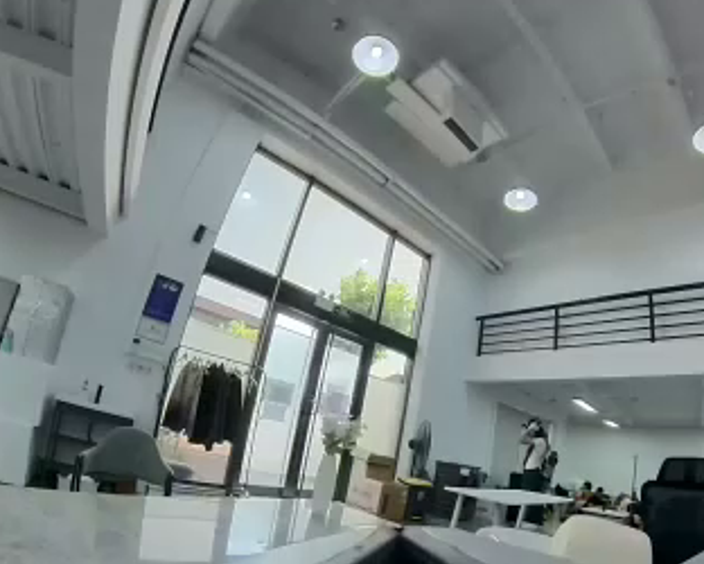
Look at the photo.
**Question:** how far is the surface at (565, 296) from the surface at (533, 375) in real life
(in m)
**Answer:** 1.46 m

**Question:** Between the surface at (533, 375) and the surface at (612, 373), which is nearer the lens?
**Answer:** the surface at (612, 373)

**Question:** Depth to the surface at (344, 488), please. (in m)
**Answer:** 4.18 m

